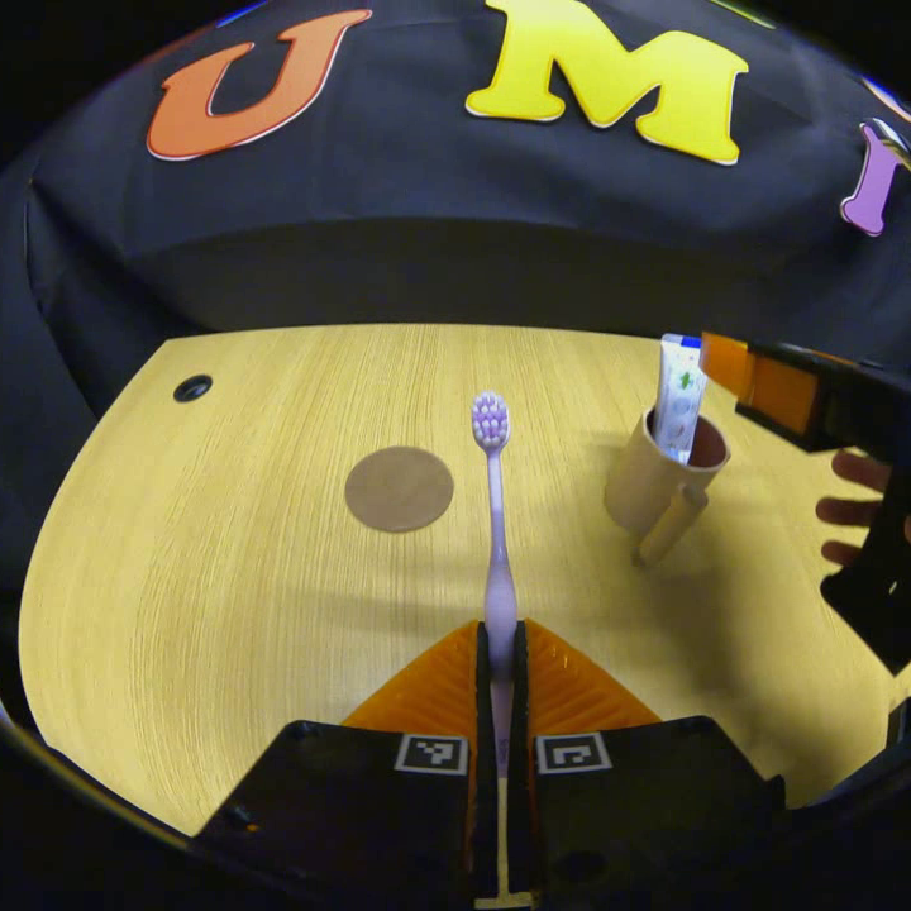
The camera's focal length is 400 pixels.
- Suppose the slim pale plastic toothbrush at pixel x=489, y=415 slid a tiny bit left within the picture. Would its on-screen distance from the white toothpaste tube at pixel x=680, y=396 grow?
(A) no
(B) yes
- B
- Moving the white toothpaste tube at pixel x=680, y=396 away from the photo's centre by pulling: which side is the puller on, right or left?
(A) left
(B) right
- B
- If an ultrasonic sensor beside the lens pinged both, which echo would return last: the slim pale plastic toothbrush at pixel x=489, y=415 or the white toothpaste tube at pixel x=680, y=396?
(A) the slim pale plastic toothbrush
(B) the white toothpaste tube
- B
- Towing the slim pale plastic toothbrush at pixel x=489, y=415 and the white toothpaste tube at pixel x=680, y=396 away from the lens together, is the slim pale plastic toothbrush at pixel x=489, y=415 the trailing one?
(A) yes
(B) no
- A
- After releasing the slim pale plastic toothbrush at pixel x=489, y=415, which way in the camera image should the wrist move to get to the beige cup at pixel x=657, y=501, right or left?
(A) right
(B) left
- A
